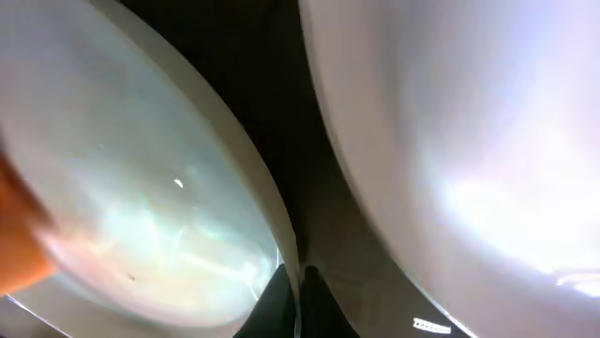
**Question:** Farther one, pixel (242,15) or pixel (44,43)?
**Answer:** Pixel (44,43)

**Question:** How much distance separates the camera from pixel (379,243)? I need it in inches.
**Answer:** 3.6 in

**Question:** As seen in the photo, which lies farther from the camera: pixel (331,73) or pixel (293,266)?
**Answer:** Pixel (293,266)

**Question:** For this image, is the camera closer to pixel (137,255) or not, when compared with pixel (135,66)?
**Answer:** Nope

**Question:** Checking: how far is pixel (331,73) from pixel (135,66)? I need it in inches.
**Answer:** 2.3 in

